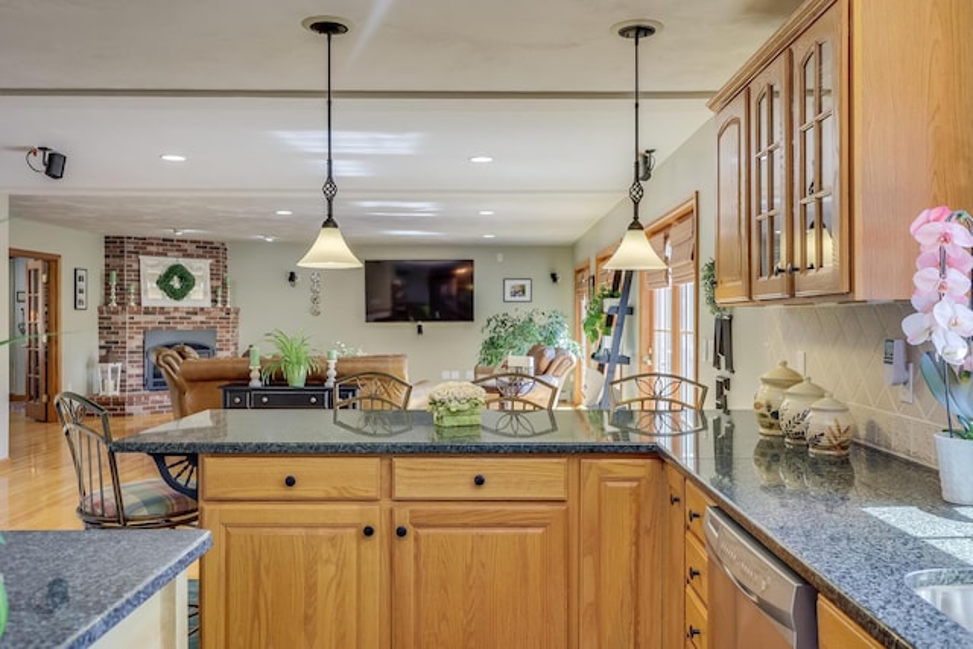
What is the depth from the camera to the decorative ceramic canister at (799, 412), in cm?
235.4
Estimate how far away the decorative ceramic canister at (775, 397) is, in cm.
257.0
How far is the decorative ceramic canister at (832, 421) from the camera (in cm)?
217.0
